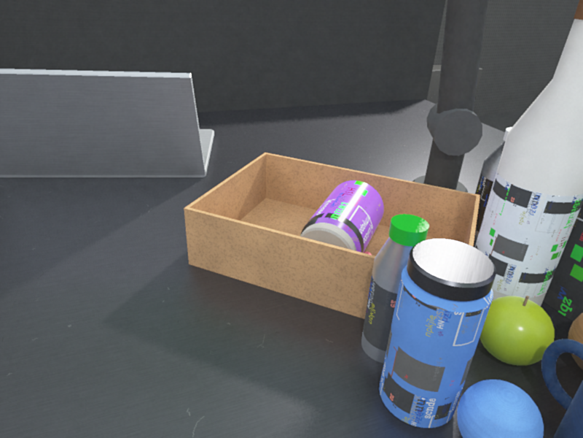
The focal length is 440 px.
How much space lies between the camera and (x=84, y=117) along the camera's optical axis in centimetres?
60.5

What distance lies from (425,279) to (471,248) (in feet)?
0.170

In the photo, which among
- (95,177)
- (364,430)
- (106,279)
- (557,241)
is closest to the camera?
(364,430)

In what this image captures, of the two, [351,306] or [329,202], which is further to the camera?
[329,202]

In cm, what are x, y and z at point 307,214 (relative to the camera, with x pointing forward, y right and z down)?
(63.7, 2.3, -0.7)

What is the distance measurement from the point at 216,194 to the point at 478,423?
364 mm

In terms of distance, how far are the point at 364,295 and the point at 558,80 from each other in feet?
0.826

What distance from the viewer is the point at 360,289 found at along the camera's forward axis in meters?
0.437

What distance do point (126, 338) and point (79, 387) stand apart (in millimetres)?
61

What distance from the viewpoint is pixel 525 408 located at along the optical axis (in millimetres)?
298

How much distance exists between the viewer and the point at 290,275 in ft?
1.528

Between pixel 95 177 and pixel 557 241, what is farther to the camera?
pixel 95 177

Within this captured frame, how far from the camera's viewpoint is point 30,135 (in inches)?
24.76

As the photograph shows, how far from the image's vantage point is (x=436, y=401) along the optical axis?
32.2 centimetres

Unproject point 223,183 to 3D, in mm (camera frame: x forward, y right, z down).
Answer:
(547, -85, -44)

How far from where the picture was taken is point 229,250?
48.6 centimetres

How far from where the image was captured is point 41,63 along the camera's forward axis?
0.919m

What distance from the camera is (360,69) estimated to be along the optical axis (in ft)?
3.888

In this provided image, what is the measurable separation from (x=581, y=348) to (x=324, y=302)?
0.743ft

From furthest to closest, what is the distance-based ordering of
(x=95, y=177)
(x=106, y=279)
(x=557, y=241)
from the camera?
1. (x=95, y=177)
2. (x=106, y=279)
3. (x=557, y=241)

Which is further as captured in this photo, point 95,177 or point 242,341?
point 95,177

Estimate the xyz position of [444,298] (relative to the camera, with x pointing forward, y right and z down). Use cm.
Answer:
(28.2, 9.8, 5.1)

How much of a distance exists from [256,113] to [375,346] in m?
0.813
